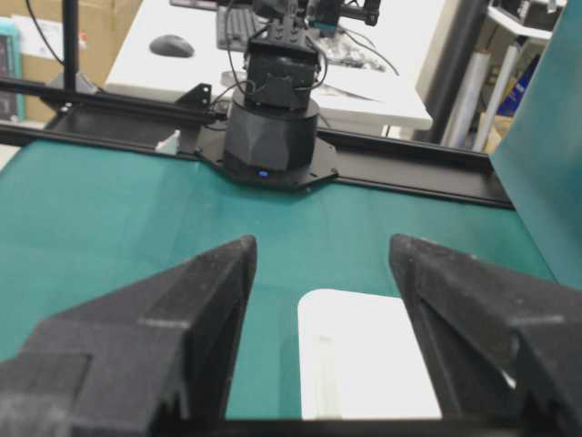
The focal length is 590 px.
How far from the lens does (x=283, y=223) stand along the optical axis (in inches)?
28.73

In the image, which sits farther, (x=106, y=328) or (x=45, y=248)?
(x=45, y=248)

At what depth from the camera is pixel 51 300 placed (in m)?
0.542

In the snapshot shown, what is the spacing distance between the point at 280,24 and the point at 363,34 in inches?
46.44

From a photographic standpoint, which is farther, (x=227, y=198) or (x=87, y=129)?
(x=87, y=129)

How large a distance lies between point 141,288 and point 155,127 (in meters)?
0.855

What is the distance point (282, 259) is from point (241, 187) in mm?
167

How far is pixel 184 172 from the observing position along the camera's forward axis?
0.799 m

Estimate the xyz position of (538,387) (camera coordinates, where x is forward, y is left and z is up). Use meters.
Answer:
(0.081, -0.034, -0.022)

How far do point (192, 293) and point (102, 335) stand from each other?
0.022 metres

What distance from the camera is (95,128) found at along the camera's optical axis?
88.4 centimetres

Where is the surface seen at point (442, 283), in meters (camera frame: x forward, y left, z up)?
(0.118, -0.031, -0.011)

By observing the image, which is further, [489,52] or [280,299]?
[489,52]

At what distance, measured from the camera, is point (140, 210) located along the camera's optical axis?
70.0cm

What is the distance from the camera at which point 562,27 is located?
32.24 inches

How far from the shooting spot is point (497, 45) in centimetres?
288.3

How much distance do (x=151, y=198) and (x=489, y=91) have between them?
2.671 m

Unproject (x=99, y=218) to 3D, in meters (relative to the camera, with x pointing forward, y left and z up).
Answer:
(0.670, 0.213, 0.009)

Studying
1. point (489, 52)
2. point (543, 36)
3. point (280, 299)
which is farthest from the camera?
point (489, 52)

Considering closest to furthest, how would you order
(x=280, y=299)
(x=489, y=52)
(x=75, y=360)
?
(x=75, y=360), (x=280, y=299), (x=489, y=52)

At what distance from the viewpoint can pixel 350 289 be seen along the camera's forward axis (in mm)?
633

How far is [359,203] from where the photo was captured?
808mm

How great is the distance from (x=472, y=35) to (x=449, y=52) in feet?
0.402
